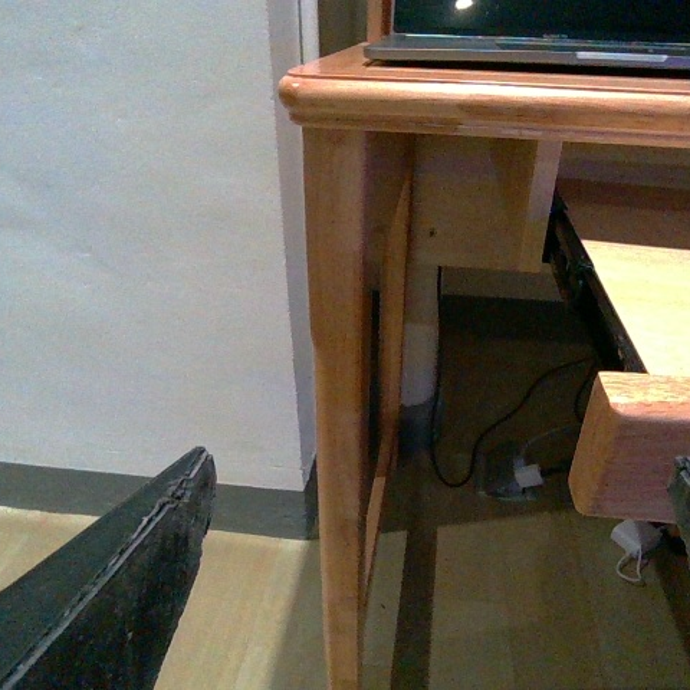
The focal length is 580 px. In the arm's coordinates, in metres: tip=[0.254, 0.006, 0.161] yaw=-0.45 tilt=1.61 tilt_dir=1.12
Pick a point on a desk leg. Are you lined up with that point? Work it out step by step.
Desk leg: at (341, 431)
Spot straight below the gripper: (424, 638)
Offset right in the image ≈ -0.040 m
Offset up in the image ≈ 0.275 m
Image right, in the arm's axes = (cos(yaw), sin(yaw)) = (cos(-0.45), sin(-0.45)) = (0.900, -0.435)
Image up, in the arm's axes = (-sin(yaw), cos(yaw)) = (0.435, 0.900)
Move = offset right × image right + offset up × image up = -0.040 × (0.900, -0.435) + 0.275 × (0.435, 0.900) = (0.084, 0.265) m
Target = tip + move = (0.254, 0.006) + (0.084, 0.265) = (0.338, 0.271) m
Length of the move = √(0.084² + 0.265²) = 0.278 m
Lined up (within 0.02 m)? 0.278 ≥ 0.02, so no
